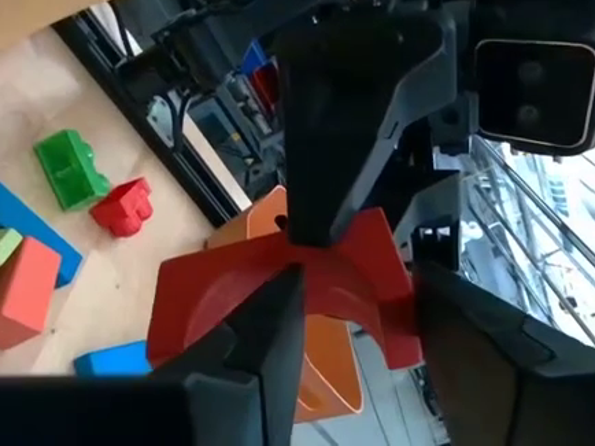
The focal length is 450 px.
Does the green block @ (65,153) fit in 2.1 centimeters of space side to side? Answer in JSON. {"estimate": false}
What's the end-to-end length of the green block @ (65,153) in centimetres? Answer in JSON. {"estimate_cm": 6.5}
